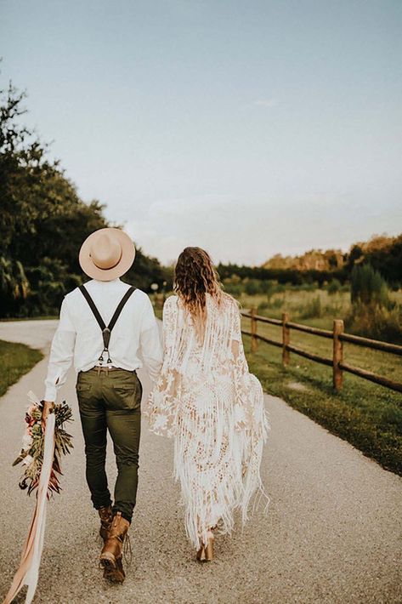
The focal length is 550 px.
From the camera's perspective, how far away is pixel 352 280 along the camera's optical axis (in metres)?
15.5

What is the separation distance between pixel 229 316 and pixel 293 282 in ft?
78.9

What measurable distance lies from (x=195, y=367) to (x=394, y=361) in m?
10.2

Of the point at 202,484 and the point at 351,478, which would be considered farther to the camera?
the point at 351,478

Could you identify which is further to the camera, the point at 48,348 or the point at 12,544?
the point at 48,348

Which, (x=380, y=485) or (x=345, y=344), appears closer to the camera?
(x=380, y=485)

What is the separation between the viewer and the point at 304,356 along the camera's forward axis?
1009cm

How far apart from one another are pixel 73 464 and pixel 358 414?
12.7ft

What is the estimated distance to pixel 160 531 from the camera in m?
3.68

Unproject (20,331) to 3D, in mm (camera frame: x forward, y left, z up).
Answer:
(23172, 7579, -1233)

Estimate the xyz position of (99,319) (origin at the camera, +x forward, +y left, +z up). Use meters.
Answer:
(3.15, 0.58, -0.10)

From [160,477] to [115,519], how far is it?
5.16 ft

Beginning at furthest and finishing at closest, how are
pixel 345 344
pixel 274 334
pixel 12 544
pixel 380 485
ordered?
pixel 274 334
pixel 345 344
pixel 380 485
pixel 12 544

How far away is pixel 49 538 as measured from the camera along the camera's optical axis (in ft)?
11.8

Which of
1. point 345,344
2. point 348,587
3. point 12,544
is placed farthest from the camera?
point 345,344

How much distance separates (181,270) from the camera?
11.3ft

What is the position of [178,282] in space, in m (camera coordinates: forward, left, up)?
(3.43, 0.14, 0.12)

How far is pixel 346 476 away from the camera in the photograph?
15.6ft

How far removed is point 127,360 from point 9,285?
2486cm

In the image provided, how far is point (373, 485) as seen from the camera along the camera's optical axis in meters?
4.56

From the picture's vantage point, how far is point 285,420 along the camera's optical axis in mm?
6977

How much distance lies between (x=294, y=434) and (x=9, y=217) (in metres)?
13.7

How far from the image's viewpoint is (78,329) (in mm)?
3221
